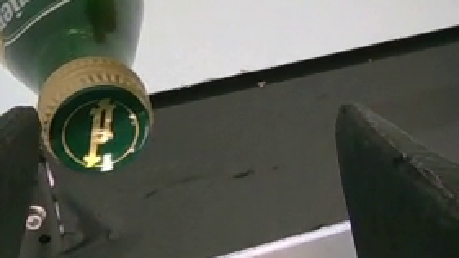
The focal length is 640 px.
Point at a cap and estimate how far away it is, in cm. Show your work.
Location: (95, 106)
Endpoints: (94, 57), (94, 170)
Size in the image = 170 − 57 = 113 px
Real size ≈ 2.8 cm
Distance from the camera = focal length × real size ÷ size in the image = 640 × 2.8 ÷ 113 = 15.9 cm
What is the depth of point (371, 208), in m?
0.120
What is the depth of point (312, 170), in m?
0.419
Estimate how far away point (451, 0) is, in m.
0.408
